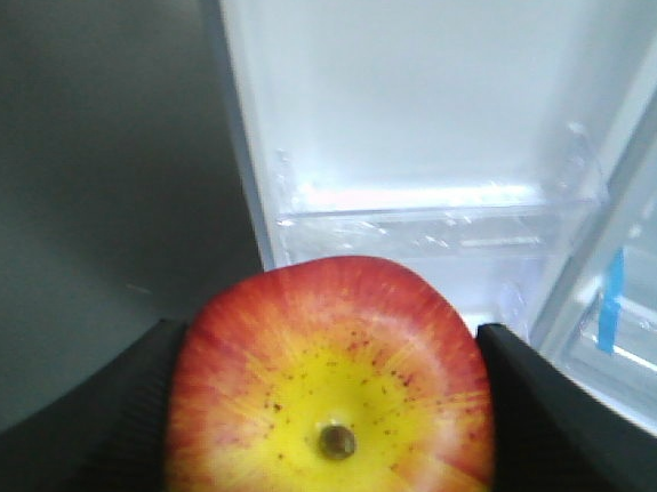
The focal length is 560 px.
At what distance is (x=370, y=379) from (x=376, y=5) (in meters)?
0.359

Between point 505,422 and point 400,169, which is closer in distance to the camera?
point 505,422

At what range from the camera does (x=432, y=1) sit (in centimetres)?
39.8

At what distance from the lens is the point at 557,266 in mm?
648

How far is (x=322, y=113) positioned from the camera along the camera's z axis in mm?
474

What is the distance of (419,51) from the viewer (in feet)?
1.414

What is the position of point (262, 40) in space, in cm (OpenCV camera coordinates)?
(-4.7, -14.7, 39.9)

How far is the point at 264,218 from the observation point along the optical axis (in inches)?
21.06

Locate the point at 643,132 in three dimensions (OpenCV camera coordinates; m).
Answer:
(0.280, -0.101, 0.498)

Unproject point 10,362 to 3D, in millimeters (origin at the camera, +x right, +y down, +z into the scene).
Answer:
(-620, 227, 1131)

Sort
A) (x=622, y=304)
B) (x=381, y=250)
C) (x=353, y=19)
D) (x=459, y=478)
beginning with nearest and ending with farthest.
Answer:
1. (x=459, y=478)
2. (x=353, y=19)
3. (x=381, y=250)
4. (x=622, y=304)

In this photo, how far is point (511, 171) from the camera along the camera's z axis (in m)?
0.542

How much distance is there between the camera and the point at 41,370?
1.136m

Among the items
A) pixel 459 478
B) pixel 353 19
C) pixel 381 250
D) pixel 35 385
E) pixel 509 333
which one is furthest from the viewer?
pixel 35 385

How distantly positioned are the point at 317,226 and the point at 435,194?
139mm

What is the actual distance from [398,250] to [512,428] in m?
0.446

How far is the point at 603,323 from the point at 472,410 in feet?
3.007

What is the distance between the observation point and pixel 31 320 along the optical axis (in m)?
1.144

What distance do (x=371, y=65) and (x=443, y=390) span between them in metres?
0.386

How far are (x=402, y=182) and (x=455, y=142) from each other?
0.218 feet

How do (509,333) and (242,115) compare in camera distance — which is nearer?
(509,333)

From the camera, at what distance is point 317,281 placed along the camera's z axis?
11.0 centimetres

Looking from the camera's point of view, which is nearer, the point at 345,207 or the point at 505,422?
the point at 505,422
